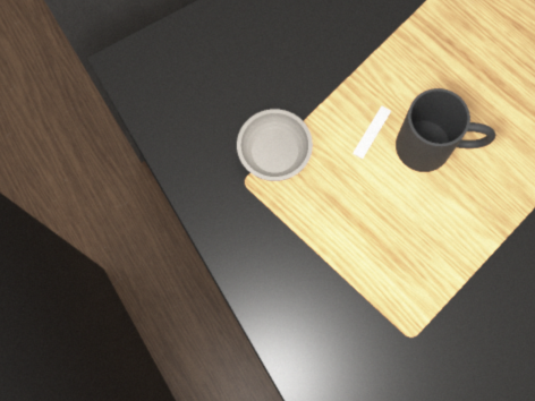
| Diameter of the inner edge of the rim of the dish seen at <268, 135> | 7.6 cm |
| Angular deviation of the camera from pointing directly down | 17° |
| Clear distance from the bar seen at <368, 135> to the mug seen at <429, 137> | 2.0 cm |
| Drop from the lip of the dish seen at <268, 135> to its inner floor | 1.9 cm |
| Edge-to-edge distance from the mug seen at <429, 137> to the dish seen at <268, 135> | 9.8 cm |
